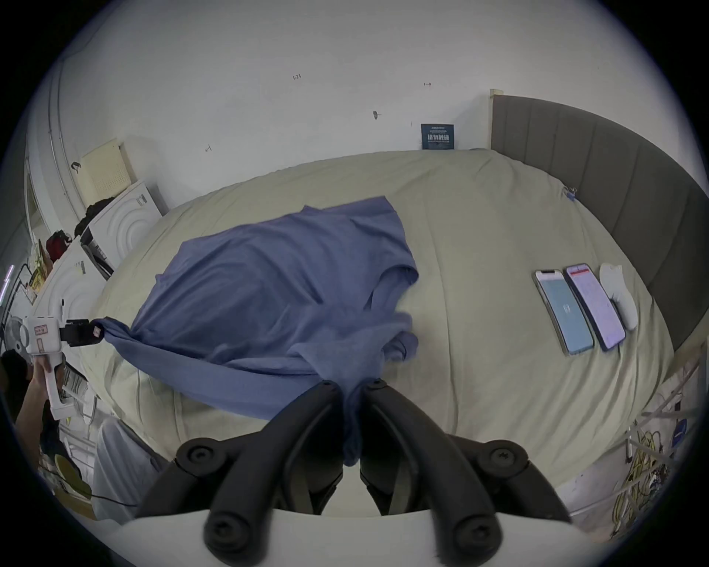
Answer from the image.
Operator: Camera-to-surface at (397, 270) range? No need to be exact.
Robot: about 11 inches
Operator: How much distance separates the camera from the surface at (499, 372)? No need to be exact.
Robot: about 7 inches
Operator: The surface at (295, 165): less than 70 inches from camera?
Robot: yes
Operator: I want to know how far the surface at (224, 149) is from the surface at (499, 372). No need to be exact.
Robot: about 57 inches
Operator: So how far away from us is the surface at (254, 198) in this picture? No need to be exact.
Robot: about 25 inches
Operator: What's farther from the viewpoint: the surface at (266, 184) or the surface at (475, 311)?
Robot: the surface at (266, 184)
